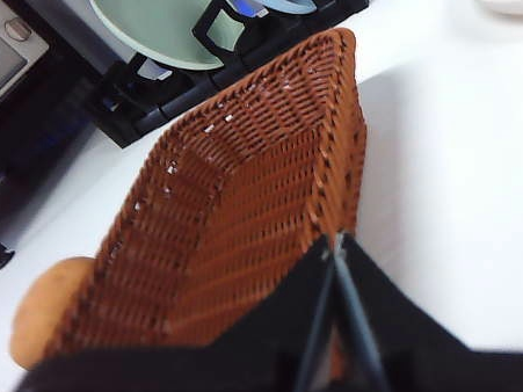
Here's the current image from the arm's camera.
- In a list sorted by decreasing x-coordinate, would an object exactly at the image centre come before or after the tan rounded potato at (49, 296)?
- Before
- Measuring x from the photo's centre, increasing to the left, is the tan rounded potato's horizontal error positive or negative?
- Positive
